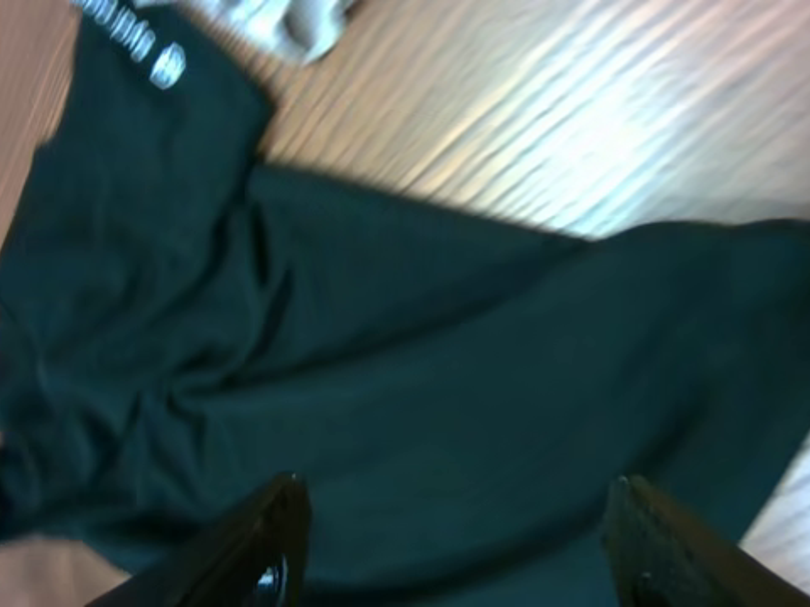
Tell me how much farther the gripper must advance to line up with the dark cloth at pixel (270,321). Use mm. 232 mm
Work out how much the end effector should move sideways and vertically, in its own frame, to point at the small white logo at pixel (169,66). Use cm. left 17.3 cm, then up 6.4 cm
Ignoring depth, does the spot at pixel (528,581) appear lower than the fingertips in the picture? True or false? true
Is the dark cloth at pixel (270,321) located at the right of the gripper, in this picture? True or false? false
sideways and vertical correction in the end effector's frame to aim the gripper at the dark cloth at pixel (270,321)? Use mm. left 117 mm, then down 81 mm
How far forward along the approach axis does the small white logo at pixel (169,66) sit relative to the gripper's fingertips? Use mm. 281 mm
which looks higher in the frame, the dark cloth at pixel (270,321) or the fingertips the dark cloth at pixel (270,321)
